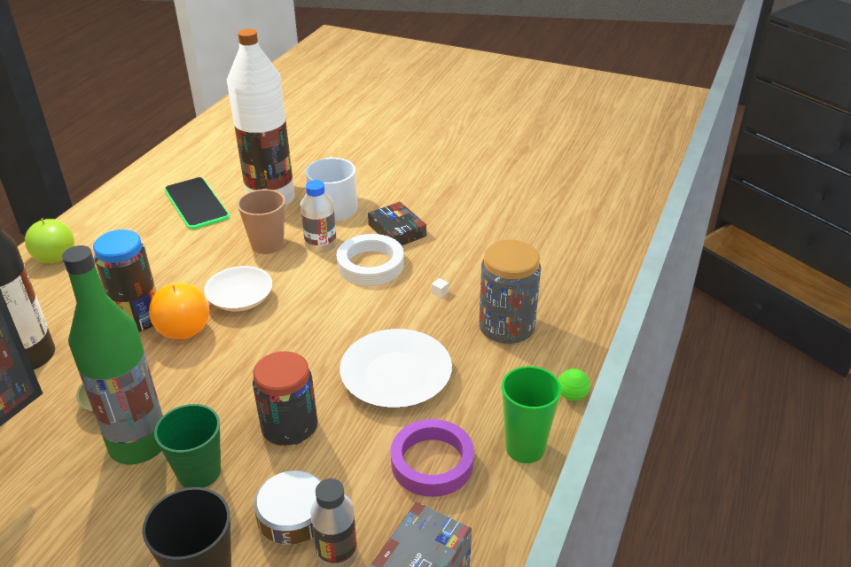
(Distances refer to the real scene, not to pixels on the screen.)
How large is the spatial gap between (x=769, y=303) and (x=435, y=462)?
4.885 ft

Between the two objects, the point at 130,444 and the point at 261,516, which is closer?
the point at 261,516

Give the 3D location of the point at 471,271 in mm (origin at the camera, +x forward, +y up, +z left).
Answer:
(1366, 19, -74)

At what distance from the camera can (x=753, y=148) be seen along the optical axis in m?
2.262

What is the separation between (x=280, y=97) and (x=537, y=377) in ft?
2.238

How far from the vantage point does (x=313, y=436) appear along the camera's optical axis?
43.07 inches

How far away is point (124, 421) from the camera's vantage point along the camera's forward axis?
1012 mm

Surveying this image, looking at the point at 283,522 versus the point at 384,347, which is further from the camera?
the point at 384,347

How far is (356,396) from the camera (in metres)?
1.123

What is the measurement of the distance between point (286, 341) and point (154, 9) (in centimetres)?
349.4

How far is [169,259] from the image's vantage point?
1.397m

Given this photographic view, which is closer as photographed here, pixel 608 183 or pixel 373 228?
pixel 373 228

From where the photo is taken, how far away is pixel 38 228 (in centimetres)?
135.2

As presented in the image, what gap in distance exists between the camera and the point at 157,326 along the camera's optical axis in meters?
1.205

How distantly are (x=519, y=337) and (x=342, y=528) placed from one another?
432 mm

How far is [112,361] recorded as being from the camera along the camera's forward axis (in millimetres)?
955

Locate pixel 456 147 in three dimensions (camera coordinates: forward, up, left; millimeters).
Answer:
(1683, 271, -63)
